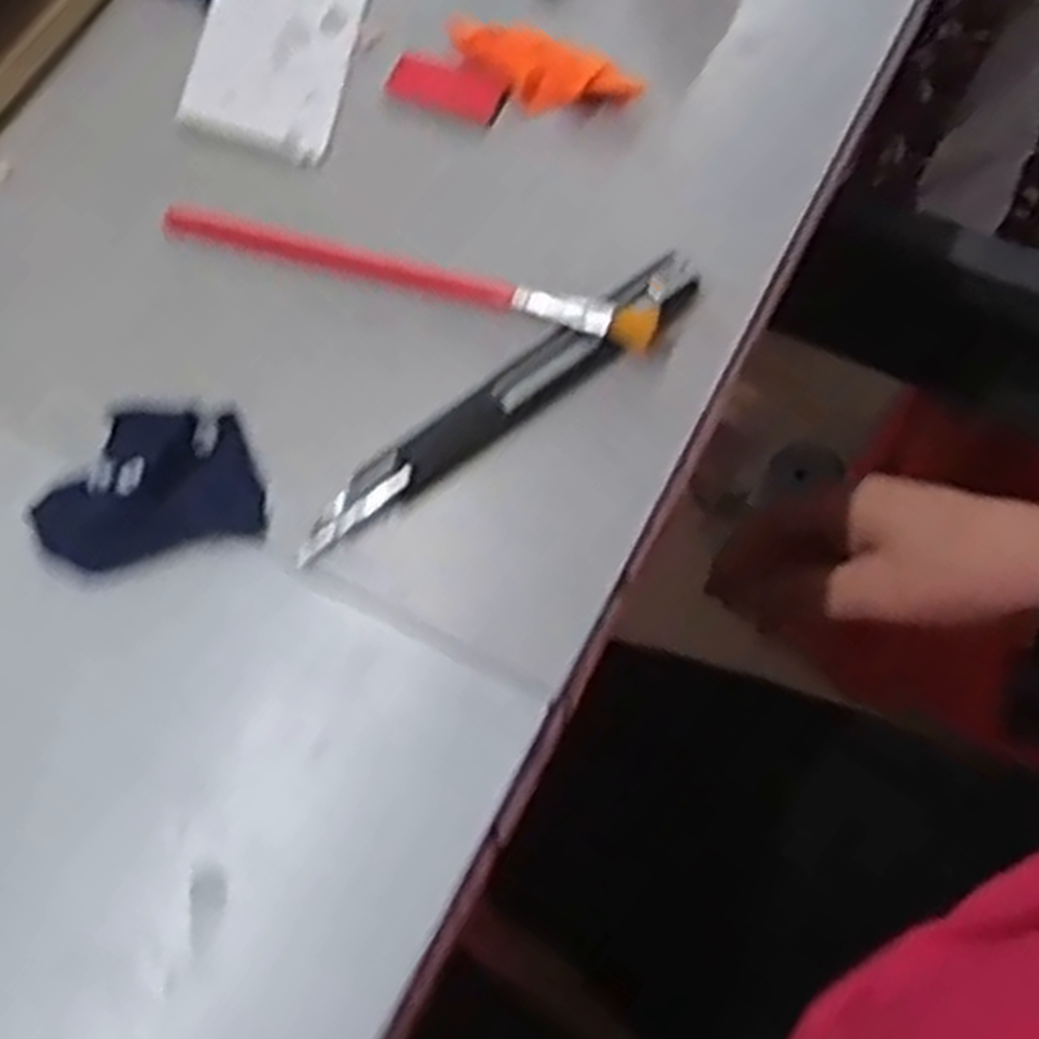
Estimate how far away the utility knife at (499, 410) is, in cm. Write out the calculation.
Opposite edges: (300, 547), (695, 272)
Real size across the view: about 14.4 cm
Size in the image = sqrt((695 - 300)^2 + (547 - 272)^2) = 481 px
Focal length: about 1270 px
Distance = focal length * real size / size in the image = 1270 * 14.4 / 481 = 38.0 cm
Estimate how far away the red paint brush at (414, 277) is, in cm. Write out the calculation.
Opposite edges: (163, 225), (662, 333)
Real size across the view: about 16.2 cm
Size in the image = sqrt((662 - 163)^2 + (333 - 225)^2) = 511 px
Distance = focal length * real size / size in the image = 1270 * 16.2 / 511 = 40.3 cm
